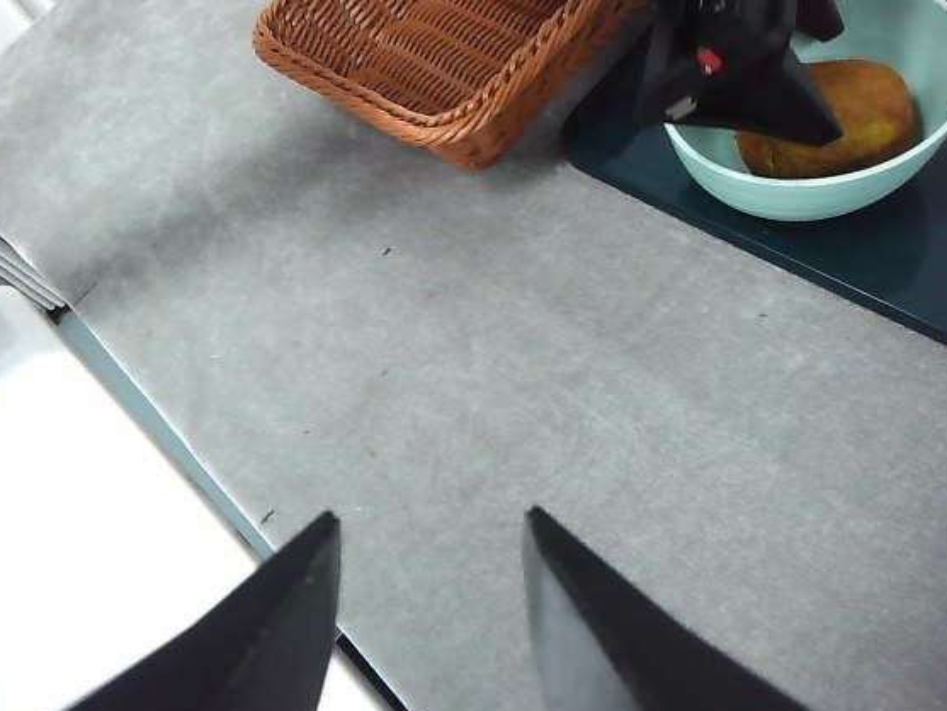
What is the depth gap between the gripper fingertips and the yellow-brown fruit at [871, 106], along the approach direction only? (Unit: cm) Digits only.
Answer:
22.1
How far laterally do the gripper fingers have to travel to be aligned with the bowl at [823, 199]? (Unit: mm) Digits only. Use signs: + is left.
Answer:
-154
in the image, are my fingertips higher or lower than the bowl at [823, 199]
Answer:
lower
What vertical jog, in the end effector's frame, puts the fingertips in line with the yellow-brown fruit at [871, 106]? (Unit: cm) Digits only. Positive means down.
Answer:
-5.2
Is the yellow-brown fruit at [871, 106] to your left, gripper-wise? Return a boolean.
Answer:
false
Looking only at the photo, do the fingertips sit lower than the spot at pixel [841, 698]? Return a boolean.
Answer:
false
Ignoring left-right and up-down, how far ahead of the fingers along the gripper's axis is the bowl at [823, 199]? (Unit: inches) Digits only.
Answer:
7.8
